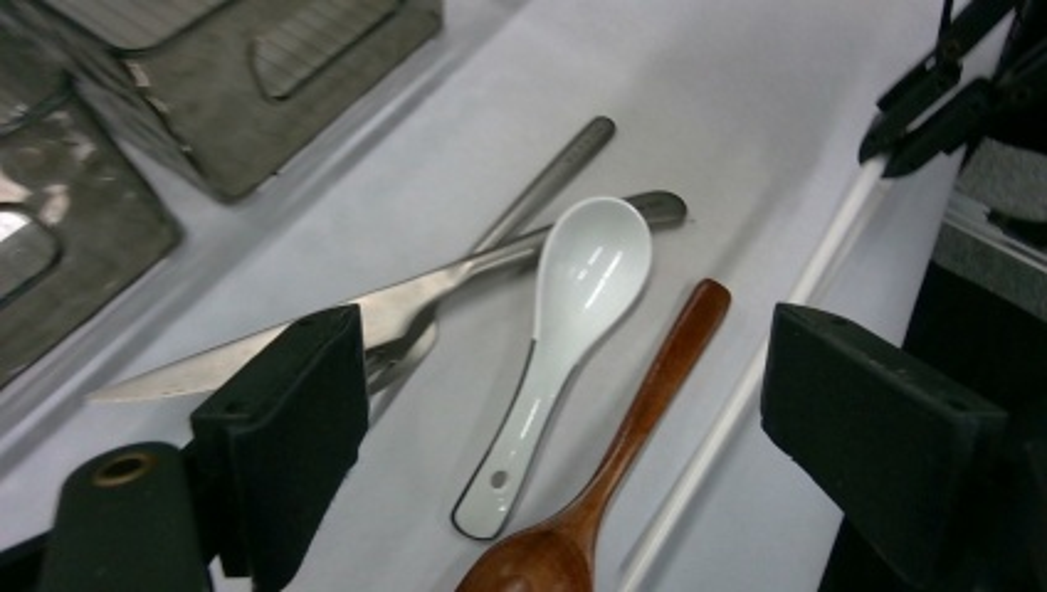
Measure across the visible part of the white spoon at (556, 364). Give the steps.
True size ≈ 13.1 cm
Endpoints: (492, 536), (618, 202)
Size in the image = √((618 - 492)² + (536 - 202)²) = 357 px
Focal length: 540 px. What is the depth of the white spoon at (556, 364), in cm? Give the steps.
Distance from the camera = focal length × true size / size in the image = 540 × 13.1 / 357 = 19.8 cm
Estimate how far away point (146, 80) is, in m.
0.16
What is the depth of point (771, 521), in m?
0.19
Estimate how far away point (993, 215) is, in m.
1.00
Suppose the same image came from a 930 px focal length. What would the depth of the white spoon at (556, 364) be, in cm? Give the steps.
Distance from the camera = focal length × true size / size in the image = 930 × 13.1 / 357 = 34.1 cm
